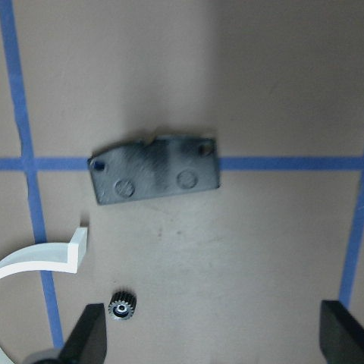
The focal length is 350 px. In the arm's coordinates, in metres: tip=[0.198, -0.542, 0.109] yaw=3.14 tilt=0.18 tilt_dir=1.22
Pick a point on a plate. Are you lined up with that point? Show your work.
Plate: at (155, 169)
Going straight down, the gripper lands at: (209, 219)
Offset right in the picture ≈ -0.037 m
Offset up in the picture ≈ 0.043 m
Picture right, in the arm's axes = (cos(yaw), sin(yaw)) = (cos(3.14), sin(3.14)) = (-1.000, 0.002)
Picture up, in the arm's axes = (-sin(yaw), cos(yaw)) = (-0.002, -1.000)
Move = offset right × picture right + offset up × picture up = -0.037 × (-1.000, 0.002) + 0.043 × (-0.002, -1.000) = (0.037, -0.043) m
Goal = tip + move = (0.198, -0.542) + (0.037, -0.043) = (0.235, -0.585) m
Length of the move = √(0.037² + (-0.043)²) = 0.057 m
Lined up (within 0.02 m)? 0.057 ≥ 0.02, so no
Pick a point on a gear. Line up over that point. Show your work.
Gear: at (122, 306)
Going straight down, the gripper lands at: (209, 219)
Offset right in the picture ≈ -0.072 m
Offset up in the picture ≈ -0.076 m
Picture right, in the arm's axes = (cos(yaw), sin(yaw)) = (cos(3.14), sin(3.14)) = (-1.000, 0.002)
Picture up, in the arm's axes = (-sin(yaw), cos(yaw)) = (-0.002, -1.000)
Move = offset right × picture right + offset up × picture up = -0.072 × (-1.000, 0.002) + (-0.076) × (-0.002, -1.000) = (0.072, 0.076) m
Goal = tip + move = (0.198, -0.542) + (0.072, 0.076) = (0.270, -0.466) m
Length of the move = √(0.072² + 0.076²) = 0.105 m
Lined up before moving (within 0.02 m)? 0.105 ≥ 0.02, so no
